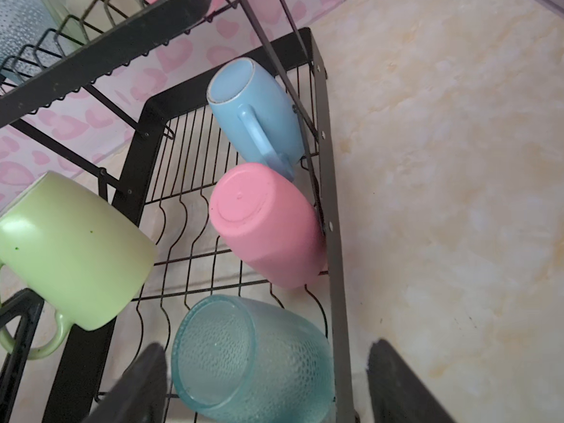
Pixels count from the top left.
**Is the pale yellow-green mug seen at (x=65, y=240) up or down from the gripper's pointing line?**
Down.

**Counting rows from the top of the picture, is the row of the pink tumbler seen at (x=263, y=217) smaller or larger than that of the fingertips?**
Smaller.

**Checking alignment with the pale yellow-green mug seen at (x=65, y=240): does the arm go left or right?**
Left.

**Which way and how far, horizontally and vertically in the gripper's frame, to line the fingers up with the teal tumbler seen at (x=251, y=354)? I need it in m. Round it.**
Left 0.01 m / down 0.07 m.

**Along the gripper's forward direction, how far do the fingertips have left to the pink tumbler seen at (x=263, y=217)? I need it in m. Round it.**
0.13 m.

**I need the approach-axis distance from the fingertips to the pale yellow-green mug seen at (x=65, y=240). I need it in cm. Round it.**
12 cm.

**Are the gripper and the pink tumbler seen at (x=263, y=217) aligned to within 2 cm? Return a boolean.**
False

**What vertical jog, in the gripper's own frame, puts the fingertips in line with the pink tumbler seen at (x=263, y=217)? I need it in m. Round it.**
Down 0.04 m.

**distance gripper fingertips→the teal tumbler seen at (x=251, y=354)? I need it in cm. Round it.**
9 cm.

